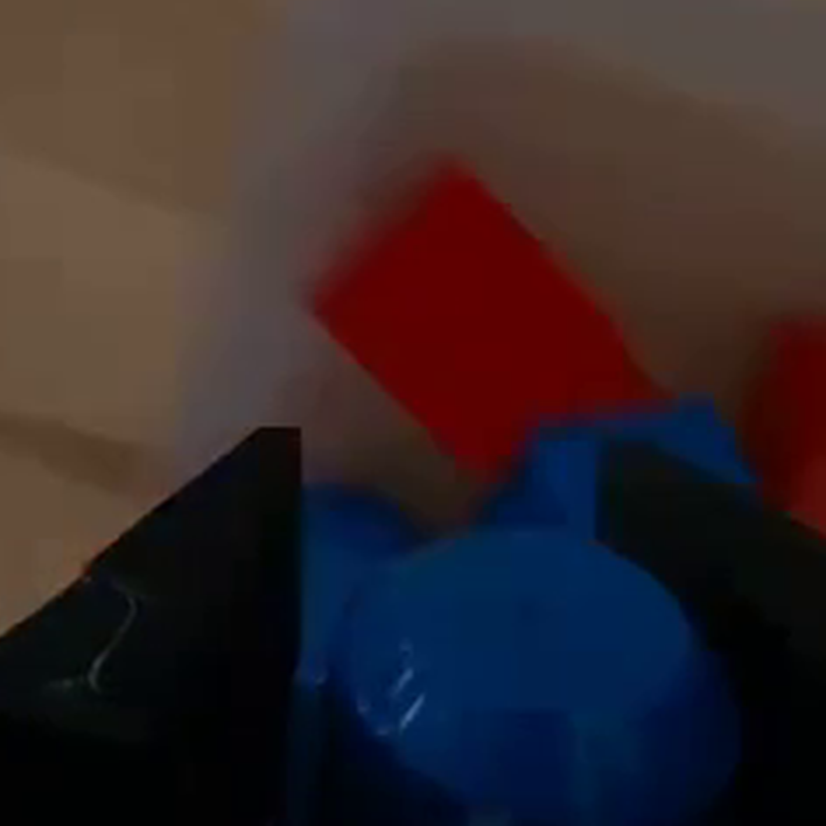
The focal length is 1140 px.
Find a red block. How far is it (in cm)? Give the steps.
Position in the image: (449, 302)
Edges: (378, 225), (554, 419)
Span in pixels = sqrt((554 - 378)**2 + (419 - 225)**2) = 262 px
Physical span ~ 3.8 cm
Depth = focal length * physical span / span in pixels = 1140 * 3.8 / 262 = 16.5 cm
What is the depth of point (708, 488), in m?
0.091
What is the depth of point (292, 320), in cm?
20.5
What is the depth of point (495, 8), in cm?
19.5
